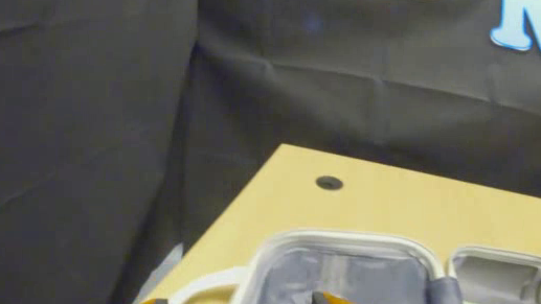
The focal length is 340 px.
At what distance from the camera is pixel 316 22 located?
1008 millimetres

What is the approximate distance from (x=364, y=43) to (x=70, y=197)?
104.5 cm

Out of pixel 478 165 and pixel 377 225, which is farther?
pixel 478 165

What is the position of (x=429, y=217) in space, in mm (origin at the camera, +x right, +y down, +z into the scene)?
(332, 150, 627)

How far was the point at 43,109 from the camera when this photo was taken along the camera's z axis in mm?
704

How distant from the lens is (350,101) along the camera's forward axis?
103.7 centimetres

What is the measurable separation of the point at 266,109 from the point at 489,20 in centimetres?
83.7

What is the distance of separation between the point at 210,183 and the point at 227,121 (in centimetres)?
30.7

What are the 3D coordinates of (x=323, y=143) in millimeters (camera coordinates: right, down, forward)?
(179, -32, 1107)

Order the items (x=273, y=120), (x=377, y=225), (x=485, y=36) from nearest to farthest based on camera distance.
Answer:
(x=377, y=225)
(x=485, y=36)
(x=273, y=120)

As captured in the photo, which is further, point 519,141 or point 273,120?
point 273,120

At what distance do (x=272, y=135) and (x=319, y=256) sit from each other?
0.762 metres

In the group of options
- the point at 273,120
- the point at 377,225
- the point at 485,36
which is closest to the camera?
the point at 377,225

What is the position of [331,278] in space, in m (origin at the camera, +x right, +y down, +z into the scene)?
(0.085, 0.192, 0.417)

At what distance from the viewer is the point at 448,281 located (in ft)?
1.170

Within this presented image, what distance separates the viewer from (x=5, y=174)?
0.629 m

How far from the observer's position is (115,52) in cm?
88.9

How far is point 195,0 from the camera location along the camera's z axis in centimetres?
116.0

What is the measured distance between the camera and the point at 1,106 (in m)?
0.582

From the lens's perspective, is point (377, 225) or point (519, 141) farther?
point (519, 141)

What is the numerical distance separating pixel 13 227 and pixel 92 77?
1.722ft

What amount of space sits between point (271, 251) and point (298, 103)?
2.485ft

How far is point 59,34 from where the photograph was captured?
681 mm
